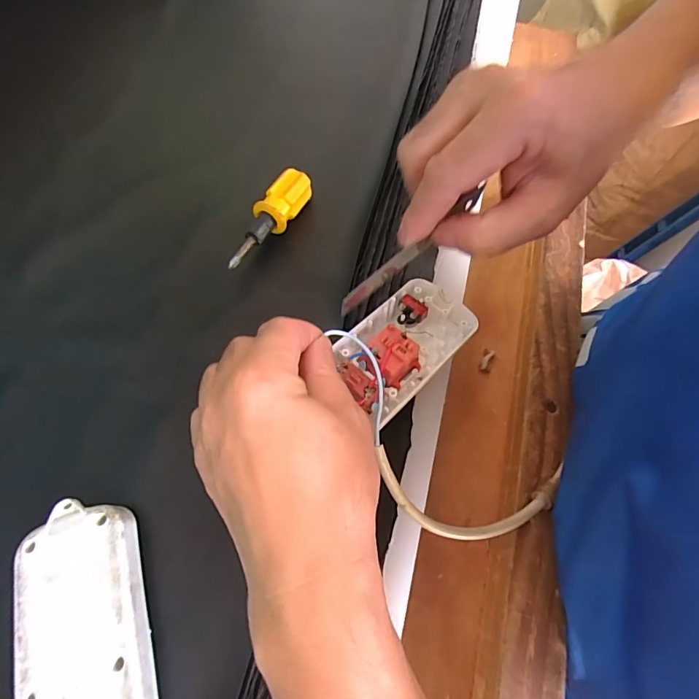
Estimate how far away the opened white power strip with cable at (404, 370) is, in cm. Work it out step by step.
Edges: (362, 281), (509, 533)
Physical size parallel to the image plane ≈ 18.4 cm
Apparent size = √((509 - 362)² + (533 - 281)²) = 292 px
Focal length ≈ 430 px
Depth = focal length × physical size / apparent size = 430 × 18.4 / 292 = 27.1 cm
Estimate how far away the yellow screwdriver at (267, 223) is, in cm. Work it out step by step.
Edges: (307, 174), (228, 268)
Physical size parallel to the image plane ≈ 9.1 cm
Apparent size = √((307 - 228)² + (268 - 174)²) = 123 px
Depth = focal length × physical size / apparent size = 430 × 9.1 / 123 = 31.8 cm
